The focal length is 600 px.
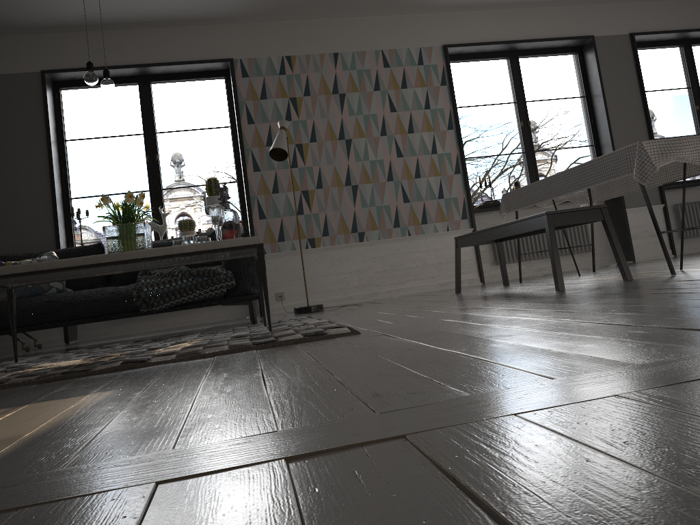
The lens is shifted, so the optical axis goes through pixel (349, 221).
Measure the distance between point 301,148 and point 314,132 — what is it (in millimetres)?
227

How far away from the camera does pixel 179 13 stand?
5850mm

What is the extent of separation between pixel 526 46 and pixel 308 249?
3.44 meters

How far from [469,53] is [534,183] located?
8.84 feet

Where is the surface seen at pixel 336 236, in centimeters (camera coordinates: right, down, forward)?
(-14, 15, 616)

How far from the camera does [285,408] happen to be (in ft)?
3.63

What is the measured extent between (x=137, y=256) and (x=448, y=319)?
1.54 meters

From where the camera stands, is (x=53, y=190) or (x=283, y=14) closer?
(x=53, y=190)

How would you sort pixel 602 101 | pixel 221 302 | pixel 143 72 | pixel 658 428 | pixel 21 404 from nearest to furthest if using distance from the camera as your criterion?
pixel 658 428, pixel 21 404, pixel 221 302, pixel 143 72, pixel 602 101

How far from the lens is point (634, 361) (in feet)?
3.59

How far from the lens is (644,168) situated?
3434 millimetres

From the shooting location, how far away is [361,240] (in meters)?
6.20

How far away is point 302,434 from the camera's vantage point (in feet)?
2.90

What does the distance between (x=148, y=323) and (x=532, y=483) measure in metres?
5.89

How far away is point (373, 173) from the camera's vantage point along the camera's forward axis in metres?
6.31

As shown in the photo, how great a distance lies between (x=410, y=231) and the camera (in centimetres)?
630

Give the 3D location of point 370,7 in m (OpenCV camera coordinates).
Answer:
(0.21, -2.22, 6.30)

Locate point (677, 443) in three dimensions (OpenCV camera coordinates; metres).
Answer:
(0.34, 0.23, 0.63)

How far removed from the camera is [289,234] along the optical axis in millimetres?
6073

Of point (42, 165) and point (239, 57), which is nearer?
point (42, 165)

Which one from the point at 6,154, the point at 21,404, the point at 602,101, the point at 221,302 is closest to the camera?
the point at 21,404

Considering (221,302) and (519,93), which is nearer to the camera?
(221,302)

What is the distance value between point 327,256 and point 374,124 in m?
1.49
